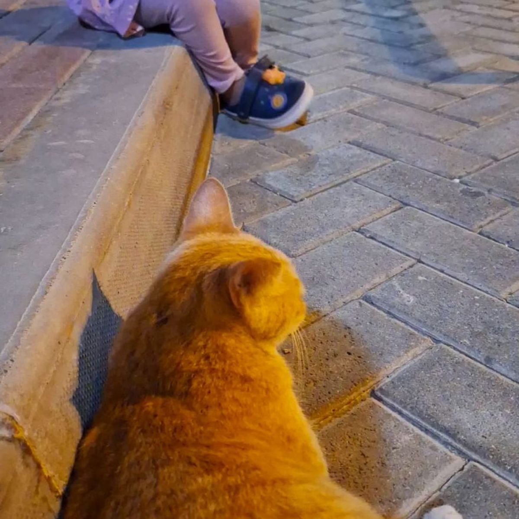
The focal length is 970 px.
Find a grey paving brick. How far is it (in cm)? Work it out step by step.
Position in the image: (436, 195)
Opposite edges: (362, 175), (503, 213)
Size in the image = sqrt((503 - 362)**2 + (213 - 175)**2) = 146 px
Actual size ~ 17.0 cm
Distance from the camera = focal length * actual size / size in the image = 970 * 17.0 / 146 = 112.9 cm
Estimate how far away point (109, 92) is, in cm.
106.2
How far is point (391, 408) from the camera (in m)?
0.876
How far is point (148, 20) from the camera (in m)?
1.232
